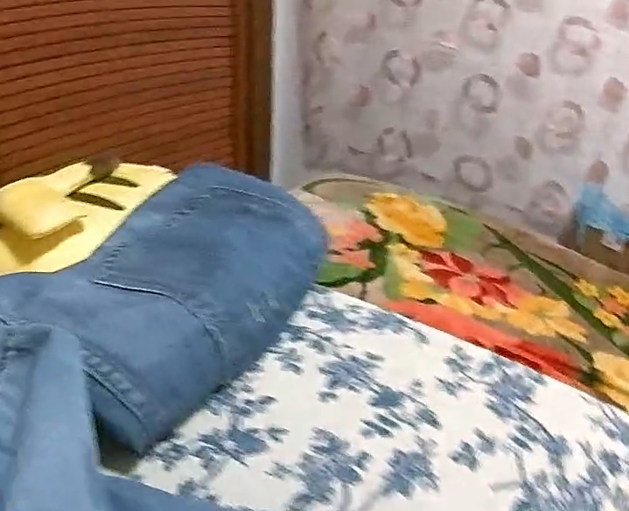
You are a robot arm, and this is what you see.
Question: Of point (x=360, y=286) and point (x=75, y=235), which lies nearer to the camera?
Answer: point (x=75, y=235)

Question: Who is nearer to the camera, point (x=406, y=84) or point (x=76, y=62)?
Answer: point (x=76, y=62)

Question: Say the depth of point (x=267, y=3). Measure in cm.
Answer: 135.8 cm

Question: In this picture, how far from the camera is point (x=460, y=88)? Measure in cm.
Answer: 197.6 cm

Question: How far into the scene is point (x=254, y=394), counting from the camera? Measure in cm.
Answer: 30.3 cm

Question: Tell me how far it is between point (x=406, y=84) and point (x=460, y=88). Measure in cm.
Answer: 21.1 cm

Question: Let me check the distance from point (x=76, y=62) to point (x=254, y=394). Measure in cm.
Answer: 83.3 cm

